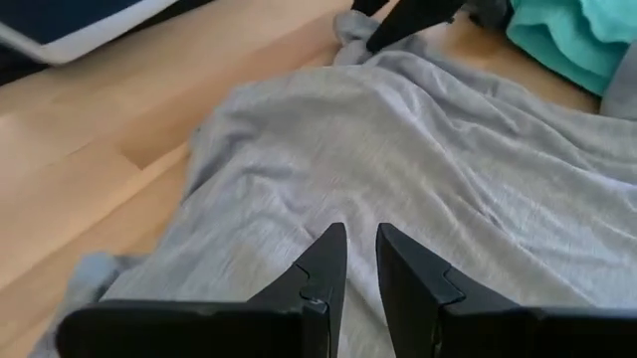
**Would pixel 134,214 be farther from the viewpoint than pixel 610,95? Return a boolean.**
false

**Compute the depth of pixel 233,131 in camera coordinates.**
It's about 0.239 m away.

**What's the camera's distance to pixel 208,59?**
The camera is 0.303 m from pixel 208,59.

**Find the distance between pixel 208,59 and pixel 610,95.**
roughly 0.417 m

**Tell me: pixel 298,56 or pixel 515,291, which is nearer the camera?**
I'd say pixel 515,291.

